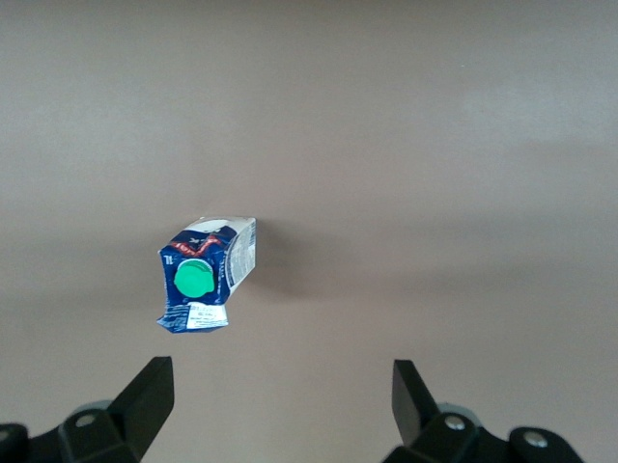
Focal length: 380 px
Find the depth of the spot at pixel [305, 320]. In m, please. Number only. 0.539
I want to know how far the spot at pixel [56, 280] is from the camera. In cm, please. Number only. 52.5
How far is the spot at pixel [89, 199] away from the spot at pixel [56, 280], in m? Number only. 0.130
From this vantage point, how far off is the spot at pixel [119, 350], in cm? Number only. 54.6
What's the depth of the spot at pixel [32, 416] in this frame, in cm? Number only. 56.5
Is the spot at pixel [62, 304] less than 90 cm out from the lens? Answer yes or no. yes
